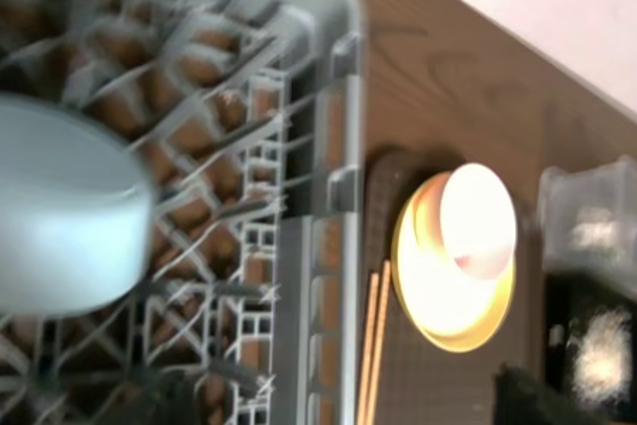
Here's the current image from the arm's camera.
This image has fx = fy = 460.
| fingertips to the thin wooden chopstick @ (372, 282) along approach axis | 11.6 in |
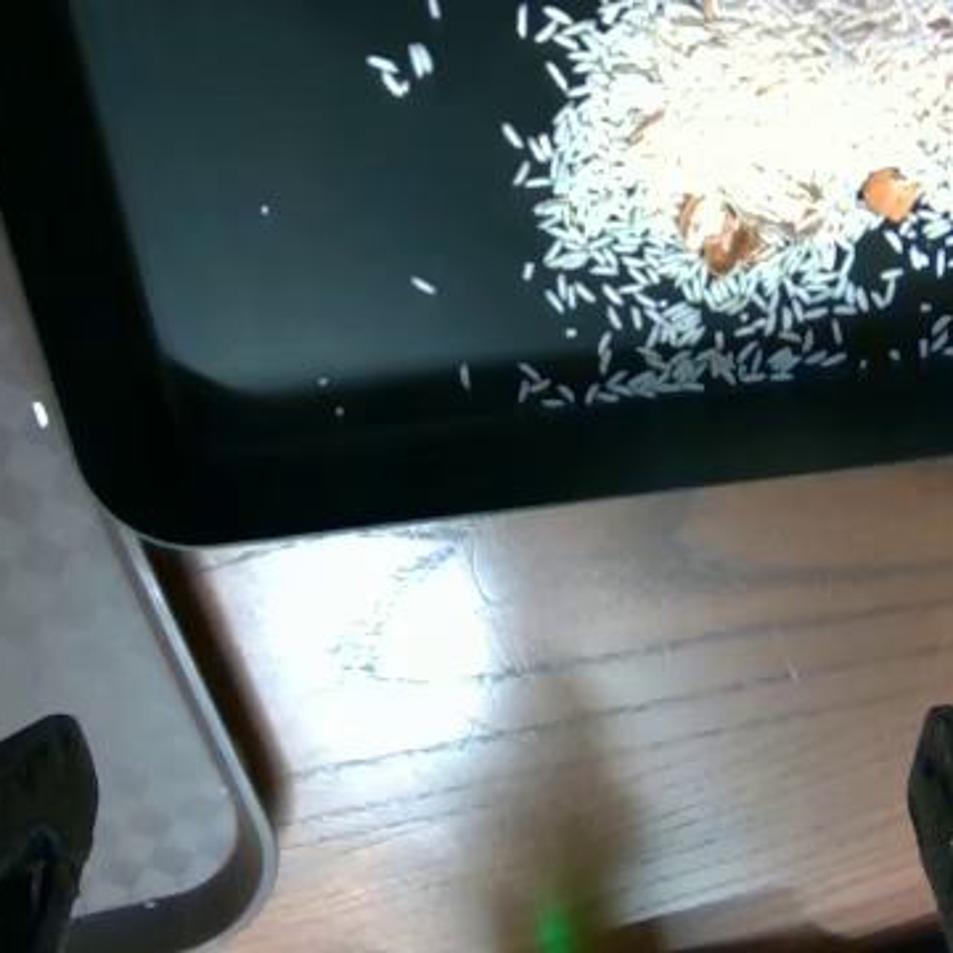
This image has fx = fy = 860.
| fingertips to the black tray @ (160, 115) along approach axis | 5.7 in |
